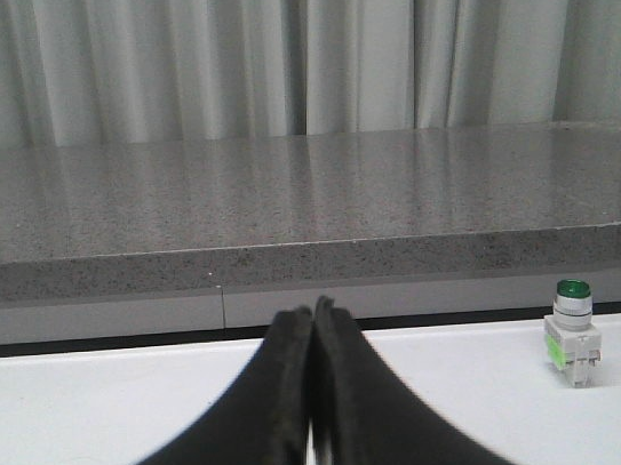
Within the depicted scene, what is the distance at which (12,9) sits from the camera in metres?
1.045

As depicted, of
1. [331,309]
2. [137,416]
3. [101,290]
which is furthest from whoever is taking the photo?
[101,290]

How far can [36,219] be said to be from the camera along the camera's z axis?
0.633 meters

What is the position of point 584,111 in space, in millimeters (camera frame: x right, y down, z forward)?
(583, -258, 1194)

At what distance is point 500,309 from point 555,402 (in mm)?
137

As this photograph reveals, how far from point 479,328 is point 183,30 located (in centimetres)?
80.1

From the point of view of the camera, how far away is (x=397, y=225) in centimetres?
55.2

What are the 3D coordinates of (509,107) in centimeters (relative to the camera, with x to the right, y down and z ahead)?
(41.3, -25.9, 116.3)

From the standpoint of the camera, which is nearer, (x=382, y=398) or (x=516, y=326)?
(x=382, y=398)

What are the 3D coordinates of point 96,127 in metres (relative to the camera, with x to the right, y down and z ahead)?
(-0.430, -0.212, 1.128)

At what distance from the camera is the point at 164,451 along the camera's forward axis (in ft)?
0.224

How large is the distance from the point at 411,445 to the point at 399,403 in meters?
0.012

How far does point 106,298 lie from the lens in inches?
20.84

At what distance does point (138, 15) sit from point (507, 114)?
75.5 cm

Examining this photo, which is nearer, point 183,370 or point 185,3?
point 183,370

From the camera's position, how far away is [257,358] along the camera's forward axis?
0.323 ft

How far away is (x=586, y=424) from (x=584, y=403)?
24 millimetres

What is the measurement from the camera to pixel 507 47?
3.674ft

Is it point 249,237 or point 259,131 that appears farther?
point 259,131

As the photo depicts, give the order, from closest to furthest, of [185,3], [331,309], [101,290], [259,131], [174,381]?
[331,309] → [174,381] → [101,290] → [185,3] → [259,131]

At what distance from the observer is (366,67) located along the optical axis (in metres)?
1.075

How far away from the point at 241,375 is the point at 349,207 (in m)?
0.534

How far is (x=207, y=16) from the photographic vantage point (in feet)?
3.351
